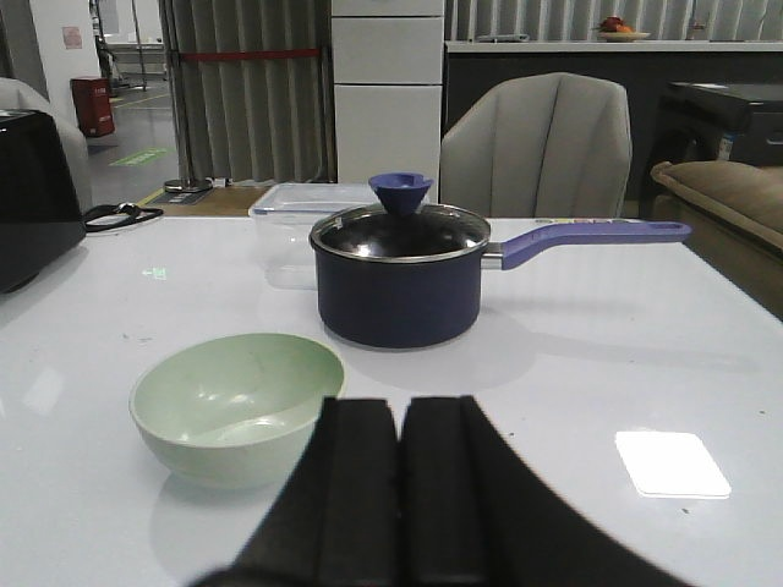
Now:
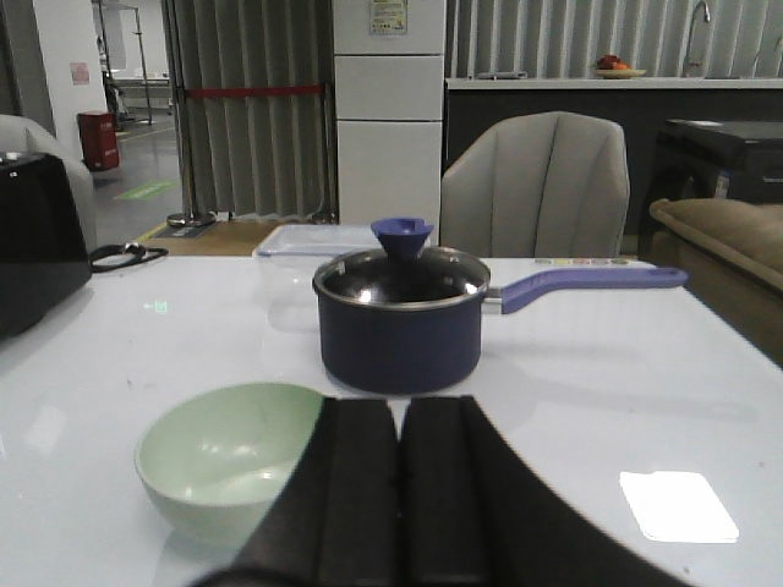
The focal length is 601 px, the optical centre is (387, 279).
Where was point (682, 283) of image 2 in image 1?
[683, 238]
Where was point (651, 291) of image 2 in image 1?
[652, 249]
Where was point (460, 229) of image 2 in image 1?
[460, 190]
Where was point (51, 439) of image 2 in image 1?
[48, 391]
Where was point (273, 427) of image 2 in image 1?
[270, 378]
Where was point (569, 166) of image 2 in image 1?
[571, 128]
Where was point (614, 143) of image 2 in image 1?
[617, 104]
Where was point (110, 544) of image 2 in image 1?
[108, 490]
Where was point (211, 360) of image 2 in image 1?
[207, 315]
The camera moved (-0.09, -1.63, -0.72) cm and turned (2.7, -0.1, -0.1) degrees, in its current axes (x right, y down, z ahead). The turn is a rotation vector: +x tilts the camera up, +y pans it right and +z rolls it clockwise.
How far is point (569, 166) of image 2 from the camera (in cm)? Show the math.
In image 1: (571, 128)
Lens distortion: small
Corrected for the turn = (571, 128) rotated by (-2.7, 0.1, 0.1) degrees = (570, 158)
Disparity in y = 158 - 166 = -8 px, too small to triangulate
Depth ≈ 143.4 cm
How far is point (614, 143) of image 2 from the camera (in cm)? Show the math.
In image 1: (617, 104)
Lens distortion: small
Corrected for the turn = (617, 104) rotated by (-2.7, 0.1, 0.1) degrees = (616, 135)
Disparity in y = 135 - 143 = -8 px, too small to triangulate
Depth ≈ 136.4 cm
